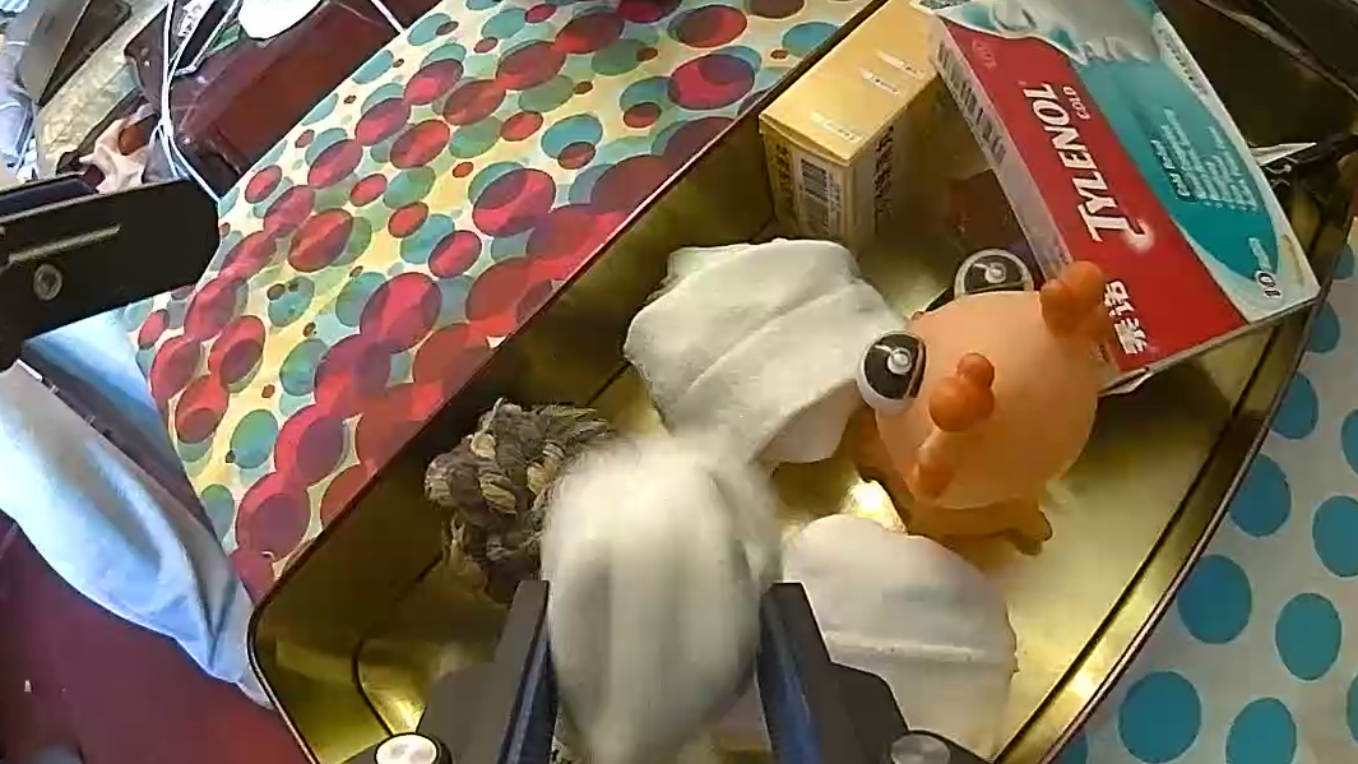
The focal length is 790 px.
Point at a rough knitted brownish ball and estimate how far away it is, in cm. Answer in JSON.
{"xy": [497, 481], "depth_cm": 16.8}
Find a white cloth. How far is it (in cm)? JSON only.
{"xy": [752, 342], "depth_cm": 18.1}
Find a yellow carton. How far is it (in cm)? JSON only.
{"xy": [844, 124], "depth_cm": 19.0}
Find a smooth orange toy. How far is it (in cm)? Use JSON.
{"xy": [986, 388], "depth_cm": 12.7}
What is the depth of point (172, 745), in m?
1.034
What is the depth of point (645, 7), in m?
0.317
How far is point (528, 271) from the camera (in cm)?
26.9
